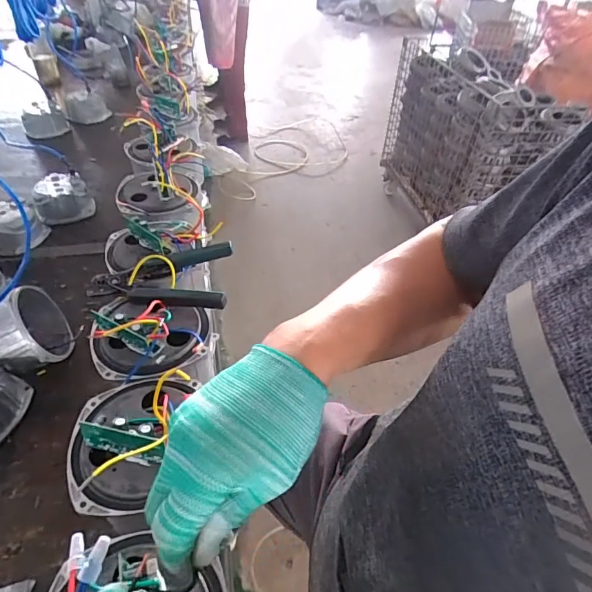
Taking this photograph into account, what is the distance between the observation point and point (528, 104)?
5.745 feet

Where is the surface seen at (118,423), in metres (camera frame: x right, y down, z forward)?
(-0.158, 0.114, 0.379)

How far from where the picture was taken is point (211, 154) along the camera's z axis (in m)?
2.752

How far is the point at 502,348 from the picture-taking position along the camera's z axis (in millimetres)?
233

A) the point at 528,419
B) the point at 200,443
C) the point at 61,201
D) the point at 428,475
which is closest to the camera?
the point at 528,419

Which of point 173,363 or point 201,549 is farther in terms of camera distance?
point 173,363

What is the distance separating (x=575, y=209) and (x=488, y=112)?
175.5 cm

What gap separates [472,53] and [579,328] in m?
2.507

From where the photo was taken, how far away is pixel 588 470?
182mm

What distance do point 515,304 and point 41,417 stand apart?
2.301 feet

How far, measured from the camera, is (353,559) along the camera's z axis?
330mm

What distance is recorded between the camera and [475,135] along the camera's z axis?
1843 millimetres

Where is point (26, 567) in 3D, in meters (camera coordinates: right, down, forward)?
(-0.332, 0.334, 0.525)

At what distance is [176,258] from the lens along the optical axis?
0.549m

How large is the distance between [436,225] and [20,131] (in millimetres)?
1591

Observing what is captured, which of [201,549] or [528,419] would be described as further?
[201,549]

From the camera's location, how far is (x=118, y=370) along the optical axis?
0.461 metres

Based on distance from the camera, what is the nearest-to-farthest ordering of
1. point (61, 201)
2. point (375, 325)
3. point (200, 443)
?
point (200, 443)
point (375, 325)
point (61, 201)

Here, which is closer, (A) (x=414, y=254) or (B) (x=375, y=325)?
(B) (x=375, y=325)

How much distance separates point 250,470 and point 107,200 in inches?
42.17

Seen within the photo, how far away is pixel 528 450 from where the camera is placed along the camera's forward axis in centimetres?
20.8

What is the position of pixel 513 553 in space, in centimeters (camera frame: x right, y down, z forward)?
(10.8, 12.8, 21.3)

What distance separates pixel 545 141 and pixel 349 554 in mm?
1958
